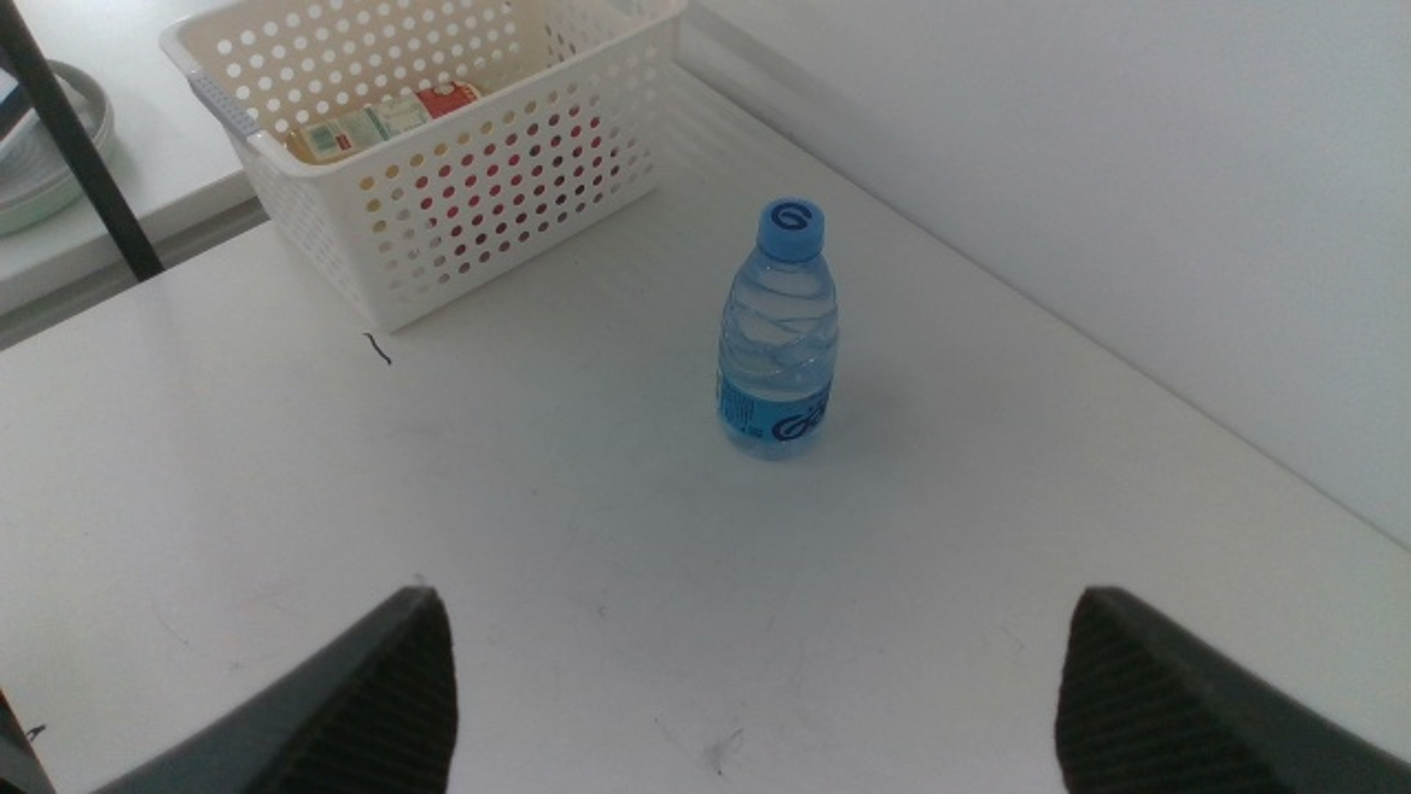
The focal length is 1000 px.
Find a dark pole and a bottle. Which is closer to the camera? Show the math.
Dark pole: at (80, 164), depth ≈ 59.9 cm
Bottle: at (777, 331), depth ≈ 50.4 cm
Compare the depths: 50.4 < 59.9
Closer: bottle
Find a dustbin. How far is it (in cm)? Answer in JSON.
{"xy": [477, 210], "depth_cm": 61.9}
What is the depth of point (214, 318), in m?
0.653
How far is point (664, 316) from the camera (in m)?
0.669
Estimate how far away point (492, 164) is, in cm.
59.7
